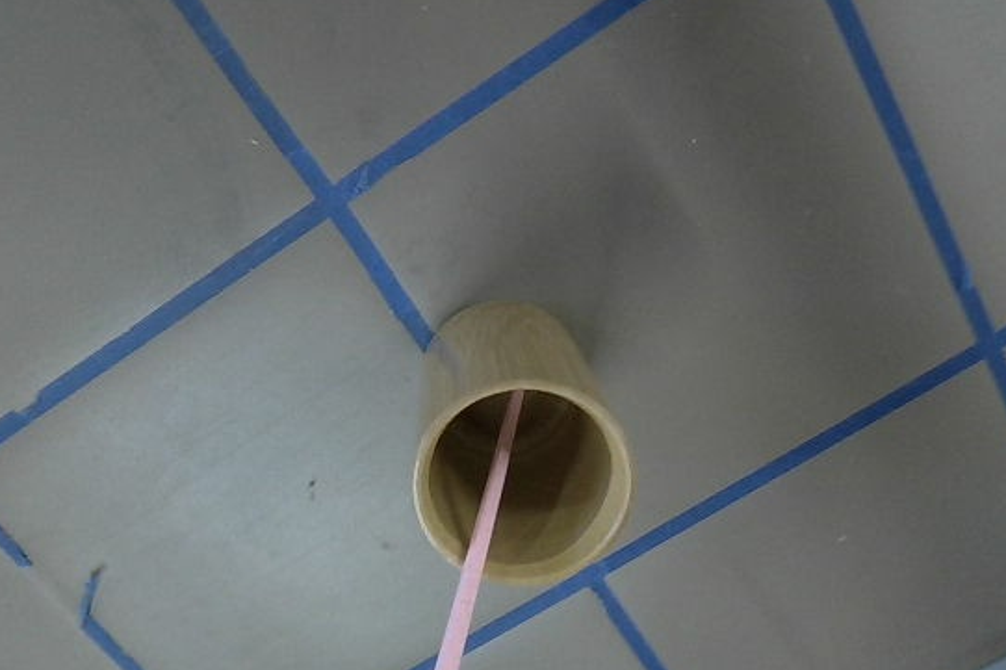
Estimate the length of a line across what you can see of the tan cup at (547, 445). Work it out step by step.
Real span: about 7.3 cm
Edge pixels: (423, 435), (628, 452)
Apparent span = sqrt((628 - 423)^2 + (452 - 435)^2) = 206 px
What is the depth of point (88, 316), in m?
0.41
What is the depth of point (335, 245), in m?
0.40
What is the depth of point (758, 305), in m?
0.42
